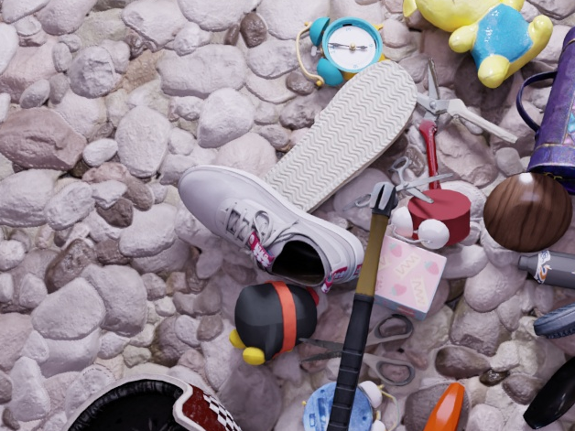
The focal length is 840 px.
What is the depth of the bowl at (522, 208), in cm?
111.3
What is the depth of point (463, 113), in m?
1.155
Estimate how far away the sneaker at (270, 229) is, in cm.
107.5
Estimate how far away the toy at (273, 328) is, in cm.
108.7
